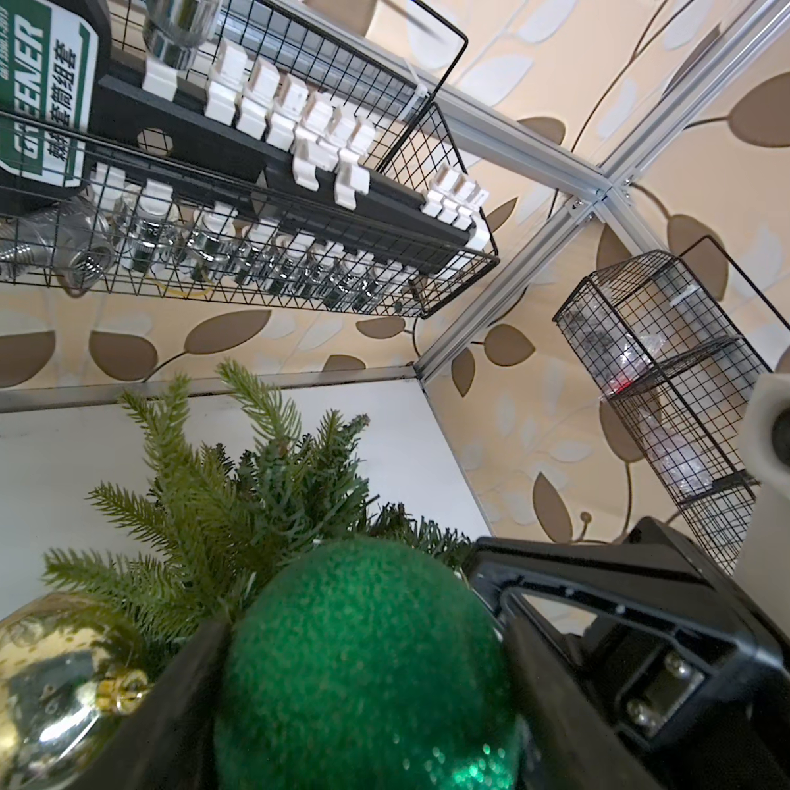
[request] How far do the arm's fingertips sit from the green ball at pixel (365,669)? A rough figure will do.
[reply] roughly 3 centimeters
